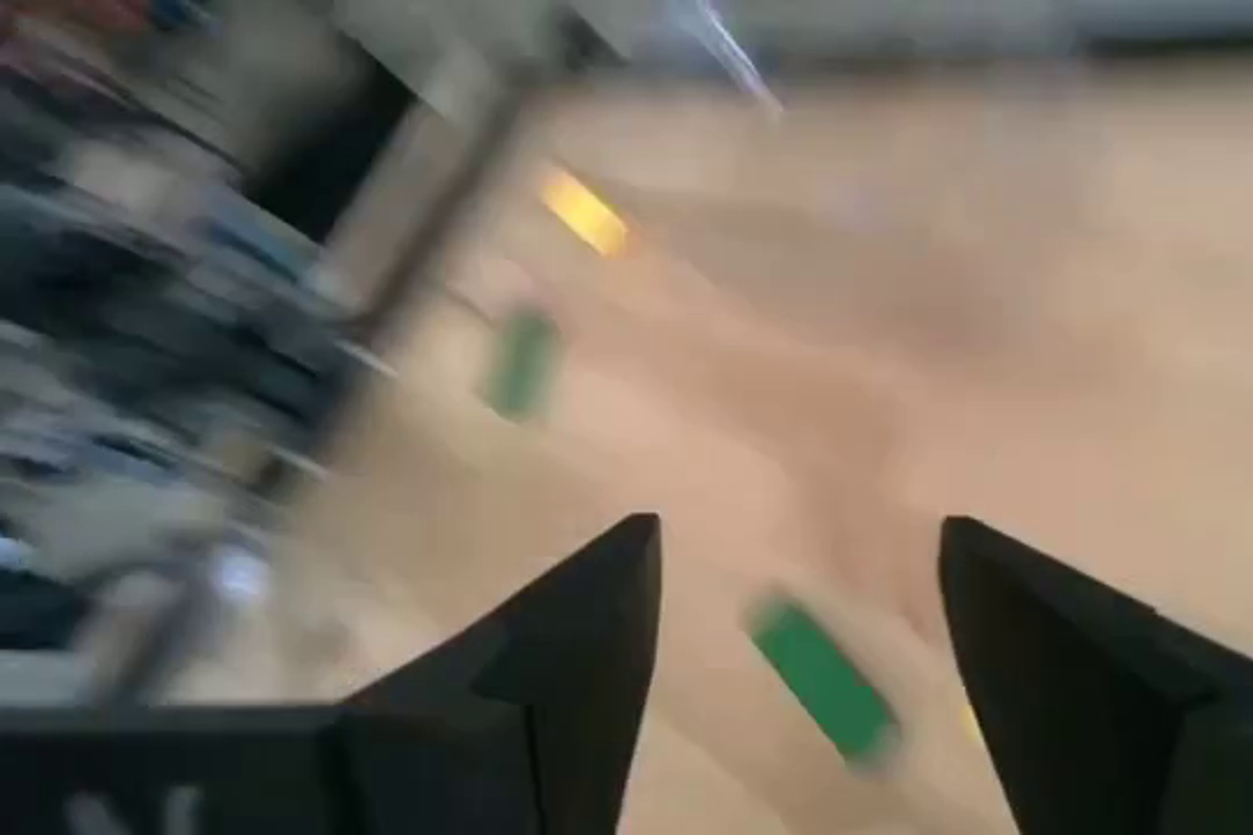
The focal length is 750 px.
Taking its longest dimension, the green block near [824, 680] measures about 8.1 cm.
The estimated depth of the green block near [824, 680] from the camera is 30.1 cm.
